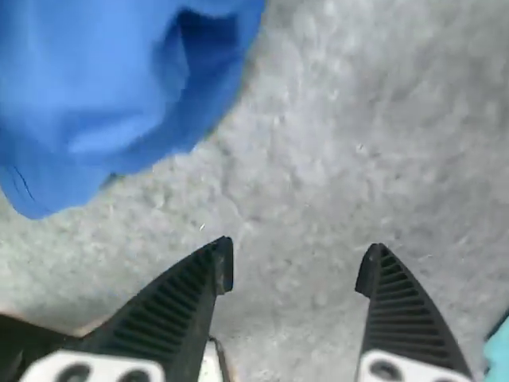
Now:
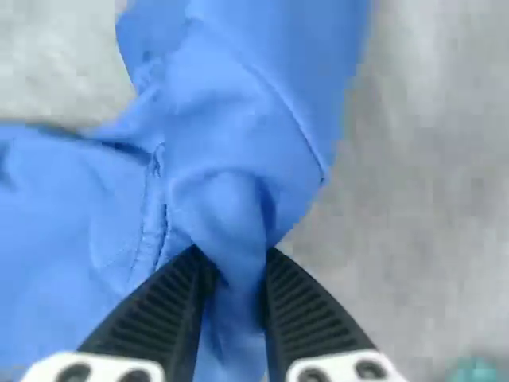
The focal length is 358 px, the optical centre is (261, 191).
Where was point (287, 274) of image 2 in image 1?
on the gripper
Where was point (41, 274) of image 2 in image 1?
[108, 167]
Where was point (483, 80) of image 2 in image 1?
out of view
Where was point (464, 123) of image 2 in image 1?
out of view
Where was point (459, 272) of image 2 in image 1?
out of view
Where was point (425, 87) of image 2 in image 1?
out of view
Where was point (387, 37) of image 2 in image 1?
out of view
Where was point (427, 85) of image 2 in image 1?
out of view
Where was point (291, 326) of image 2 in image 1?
on the gripper
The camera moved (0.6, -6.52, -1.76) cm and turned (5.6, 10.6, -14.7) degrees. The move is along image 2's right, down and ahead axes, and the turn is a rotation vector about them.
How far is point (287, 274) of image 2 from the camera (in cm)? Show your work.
Match in image 1: it moves with the camera, so can't triangulate
Depth ≈ 11.4 cm
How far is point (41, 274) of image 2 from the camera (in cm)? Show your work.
Match in image 1: (108, 167)
Lens distortion: small
With the camera's turn undone = (108, 167) rotated by (-5.6, -10.6, 14.7) degrees = (32, 150)
Parallax in y = 150 - 274 = -124 px
Pixels from centre = 150 - 191 = -41 px
Depth = (focal length × move down - pixels from centre × move ahead) / parallax = (358 × (-6.52) - (-41) × (-1.76)) / (-124) = (-2334.16 - 72.16) / (-124) = -2406.32 / (-124) = 19.4 cm
